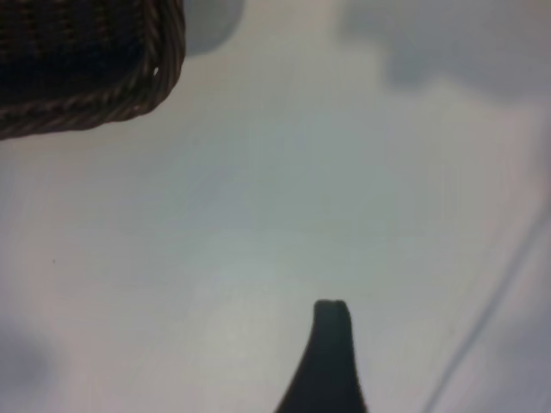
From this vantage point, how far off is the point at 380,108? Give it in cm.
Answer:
Roughly 27.7 centimetres.
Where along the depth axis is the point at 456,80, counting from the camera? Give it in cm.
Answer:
Roughly 27.1 centimetres.
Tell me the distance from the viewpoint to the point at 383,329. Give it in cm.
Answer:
Roughly 30.4 centimetres.
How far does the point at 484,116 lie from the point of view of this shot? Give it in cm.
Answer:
Roughly 27.3 centimetres.
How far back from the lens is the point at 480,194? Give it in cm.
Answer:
Roughly 28.2 centimetres.
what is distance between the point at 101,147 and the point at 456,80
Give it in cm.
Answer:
Roughly 23.0 centimetres.
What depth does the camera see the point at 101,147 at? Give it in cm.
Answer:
Roughly 29.3 centimetres.
